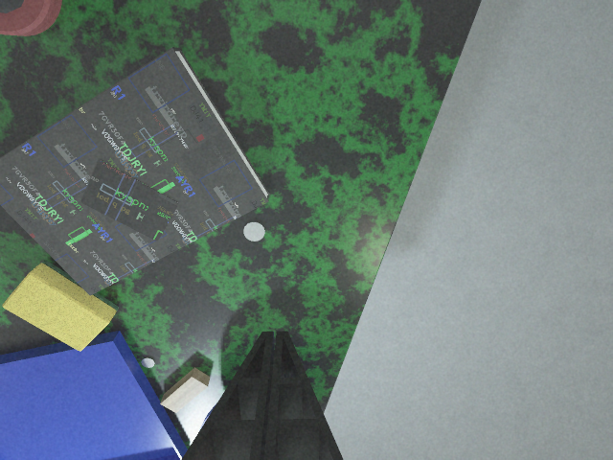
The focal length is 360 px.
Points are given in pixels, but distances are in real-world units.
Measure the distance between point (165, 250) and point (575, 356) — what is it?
1869 mm

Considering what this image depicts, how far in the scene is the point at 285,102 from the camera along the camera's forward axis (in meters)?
0.371

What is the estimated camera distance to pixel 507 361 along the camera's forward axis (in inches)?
62.72

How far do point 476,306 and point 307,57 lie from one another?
4.508 feet

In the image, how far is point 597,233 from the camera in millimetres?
1332

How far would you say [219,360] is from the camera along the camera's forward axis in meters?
0.517

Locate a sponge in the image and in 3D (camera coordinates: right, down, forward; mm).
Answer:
[60,306], at (-289, 90, 429)

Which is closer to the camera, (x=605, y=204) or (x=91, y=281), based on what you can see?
(x=91, y=281)

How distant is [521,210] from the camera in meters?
1.278

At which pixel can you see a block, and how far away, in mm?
(185, 390), 515 mm

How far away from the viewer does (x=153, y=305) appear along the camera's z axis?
471 millimetres

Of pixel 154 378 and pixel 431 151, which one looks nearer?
pixel 154 378

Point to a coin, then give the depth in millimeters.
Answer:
(254, 231), 429 millimeters

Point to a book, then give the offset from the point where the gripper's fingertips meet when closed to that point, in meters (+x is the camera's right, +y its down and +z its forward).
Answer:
[144, 145], offset (-0.149, -0.126, 0.228)

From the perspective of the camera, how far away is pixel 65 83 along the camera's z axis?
1.162ft

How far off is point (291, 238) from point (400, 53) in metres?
0.228

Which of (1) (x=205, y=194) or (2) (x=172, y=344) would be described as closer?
(1) (x=205, y=194)

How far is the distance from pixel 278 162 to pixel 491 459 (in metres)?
2.196

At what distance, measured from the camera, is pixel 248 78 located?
35.9 cm

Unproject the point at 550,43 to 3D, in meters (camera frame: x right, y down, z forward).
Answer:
(0.704, -0.538, 1.051)

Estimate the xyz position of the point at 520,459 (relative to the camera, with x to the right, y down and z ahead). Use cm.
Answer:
(111.9, 119.9, 190.3)

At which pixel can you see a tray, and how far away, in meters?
[82, 405], 0.539 meters

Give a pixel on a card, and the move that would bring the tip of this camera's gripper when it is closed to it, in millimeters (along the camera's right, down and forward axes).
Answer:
(128, 200), offset (-175, -73, 251)
